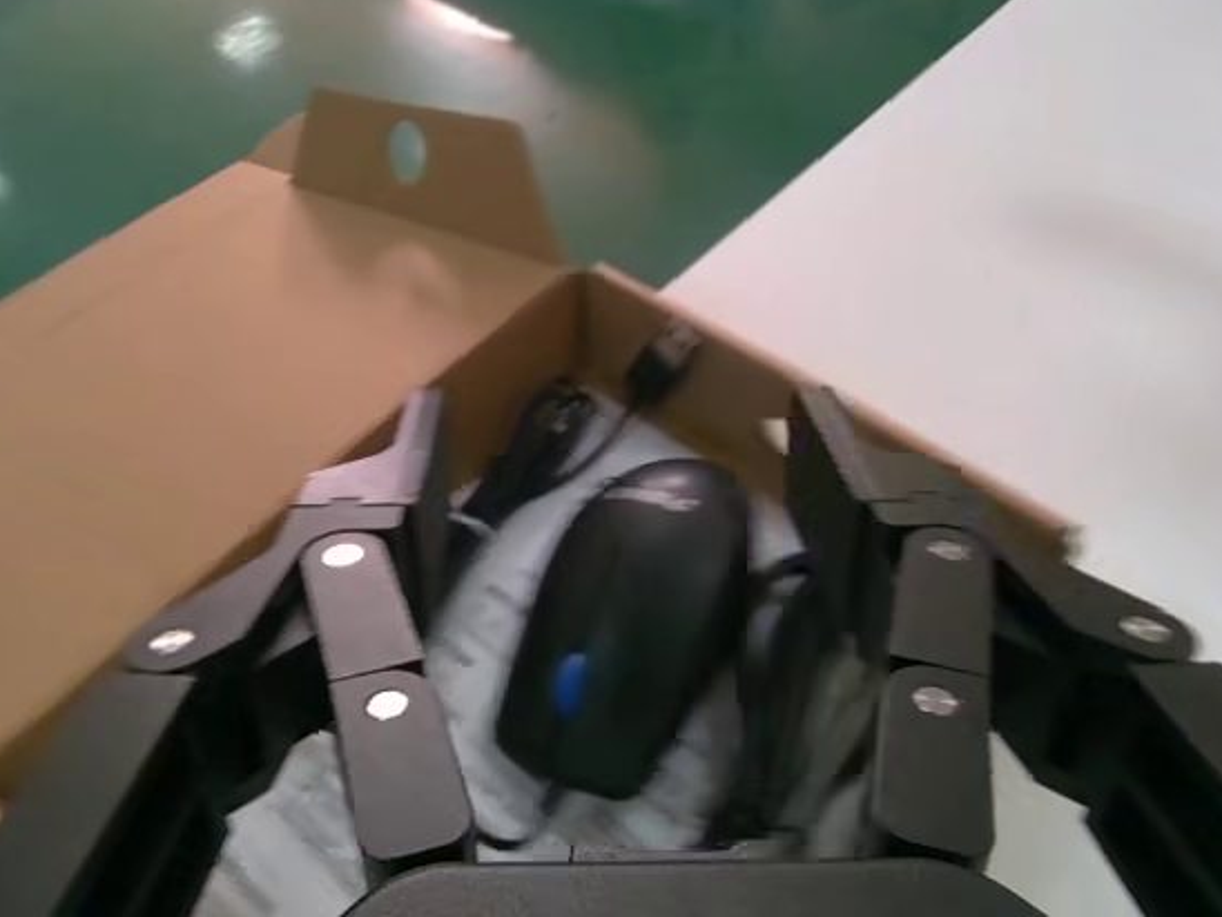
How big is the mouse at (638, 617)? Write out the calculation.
Real size ≈ 10.1 cm
Edge pixels: (566, 786), (705, 461)
Apparent size = √((705 − 566)² + (786 − 461)²) = 353 px
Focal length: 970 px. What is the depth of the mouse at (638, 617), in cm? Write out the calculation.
Distance from the camera = focal length × real size / apparent size = 970 × 10.1 / 353 = 27.8 cm
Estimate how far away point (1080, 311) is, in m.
0.380
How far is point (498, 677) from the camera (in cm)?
29.6
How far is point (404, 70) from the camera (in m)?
0.562
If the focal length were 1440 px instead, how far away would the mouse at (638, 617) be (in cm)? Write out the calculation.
Distance from the camera = focal length × real size / apparent size = 1440 × 10.1 / 353 = 41.2 cm
